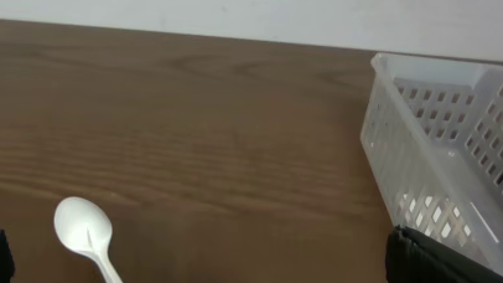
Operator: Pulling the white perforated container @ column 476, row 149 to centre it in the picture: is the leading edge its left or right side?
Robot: Left.
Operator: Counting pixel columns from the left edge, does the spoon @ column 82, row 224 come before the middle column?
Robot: Yes.
